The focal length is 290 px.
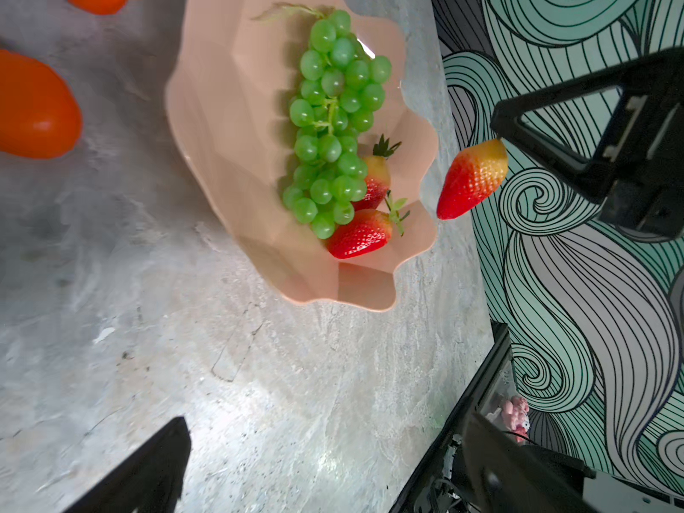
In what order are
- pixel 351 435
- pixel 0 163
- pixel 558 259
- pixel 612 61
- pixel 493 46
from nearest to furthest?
pixel 0 163
pixel 351 435
pixel 612 61
pixel 493 46
pixel 558 259

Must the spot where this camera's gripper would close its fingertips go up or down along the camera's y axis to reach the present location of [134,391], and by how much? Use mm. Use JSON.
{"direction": "down", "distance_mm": 23}

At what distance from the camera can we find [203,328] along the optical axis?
0.192 meters

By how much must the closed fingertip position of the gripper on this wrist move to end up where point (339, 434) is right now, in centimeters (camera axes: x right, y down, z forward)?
(0.1, 10.7, 17.7)

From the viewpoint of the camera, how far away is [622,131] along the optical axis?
0.148 m

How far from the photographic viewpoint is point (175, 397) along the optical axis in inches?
6.96

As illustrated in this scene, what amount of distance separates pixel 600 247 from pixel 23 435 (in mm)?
681

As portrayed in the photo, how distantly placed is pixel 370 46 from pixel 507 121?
14.3 cm

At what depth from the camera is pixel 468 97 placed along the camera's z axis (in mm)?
534

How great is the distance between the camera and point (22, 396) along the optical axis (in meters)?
0.130

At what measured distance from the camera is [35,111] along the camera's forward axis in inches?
4.76

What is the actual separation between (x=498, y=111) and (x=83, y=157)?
0.251 meters

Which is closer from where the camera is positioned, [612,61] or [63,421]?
[63,421]

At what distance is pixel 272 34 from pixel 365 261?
179 mm

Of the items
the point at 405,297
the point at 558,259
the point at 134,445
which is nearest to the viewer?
the point at 134,445

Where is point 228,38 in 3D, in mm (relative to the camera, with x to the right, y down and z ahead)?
(-73, -131, 184)

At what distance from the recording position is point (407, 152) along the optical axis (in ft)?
0.982

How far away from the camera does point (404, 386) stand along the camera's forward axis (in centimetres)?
34.8

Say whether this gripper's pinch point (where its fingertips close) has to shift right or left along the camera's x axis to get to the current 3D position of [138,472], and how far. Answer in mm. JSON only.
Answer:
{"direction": "left", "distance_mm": 45}

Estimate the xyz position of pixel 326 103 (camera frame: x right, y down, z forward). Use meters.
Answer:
(-0.014, -0.116, 0.236)

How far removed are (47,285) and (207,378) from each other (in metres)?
0.102

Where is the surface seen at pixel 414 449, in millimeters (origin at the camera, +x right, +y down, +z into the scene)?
(87, 223, 353)

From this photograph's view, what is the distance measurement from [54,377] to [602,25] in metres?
0.672

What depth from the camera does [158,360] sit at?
0.172 meters

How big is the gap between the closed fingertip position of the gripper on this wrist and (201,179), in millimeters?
119

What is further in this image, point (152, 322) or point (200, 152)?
point (152, 322)

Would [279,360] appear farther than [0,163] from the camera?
Yes
